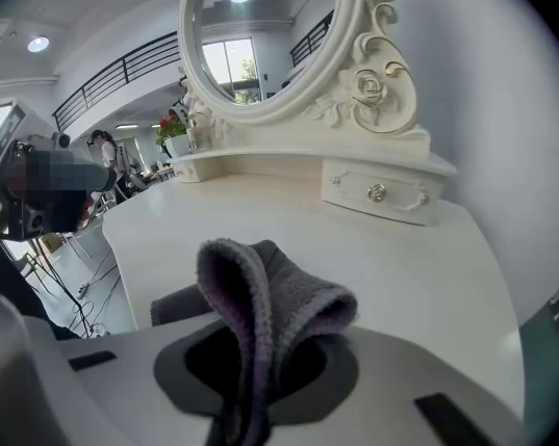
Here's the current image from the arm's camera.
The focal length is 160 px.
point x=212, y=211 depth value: 27.7 centimetres
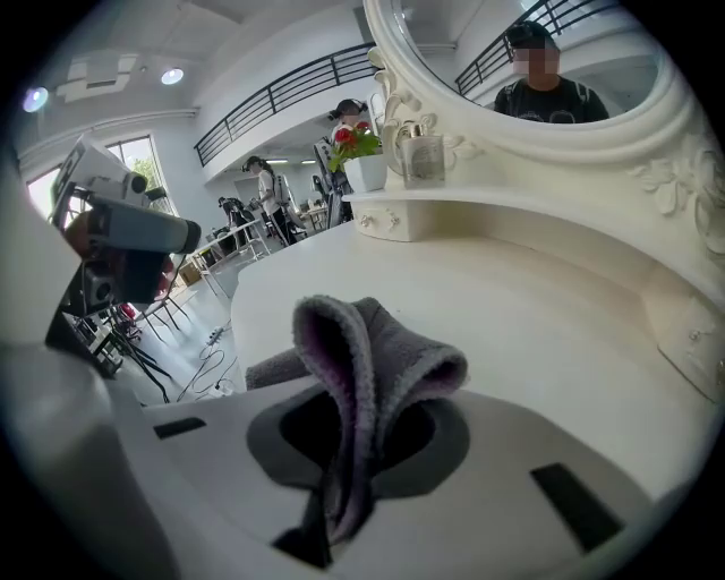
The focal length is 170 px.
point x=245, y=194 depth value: 411.6 centimetres
